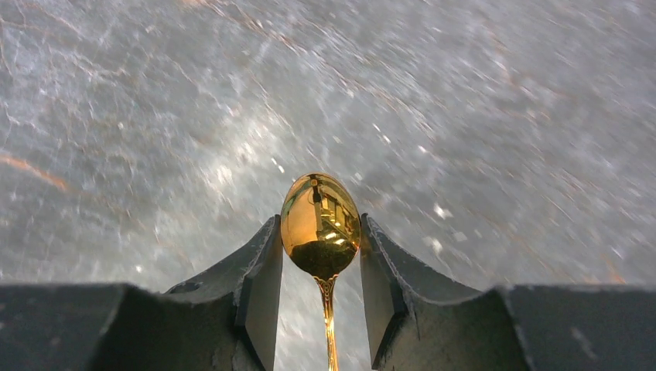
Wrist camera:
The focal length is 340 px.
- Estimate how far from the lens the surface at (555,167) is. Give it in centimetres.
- 23.3 centimetres.
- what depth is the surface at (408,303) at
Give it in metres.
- 0.063 metres.
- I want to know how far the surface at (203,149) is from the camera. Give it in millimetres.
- 241 millimetres.
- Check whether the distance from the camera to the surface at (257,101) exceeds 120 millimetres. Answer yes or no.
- Yes.
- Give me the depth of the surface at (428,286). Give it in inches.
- 3.0 inches.
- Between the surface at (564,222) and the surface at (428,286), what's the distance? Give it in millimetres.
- 217 millimetres.
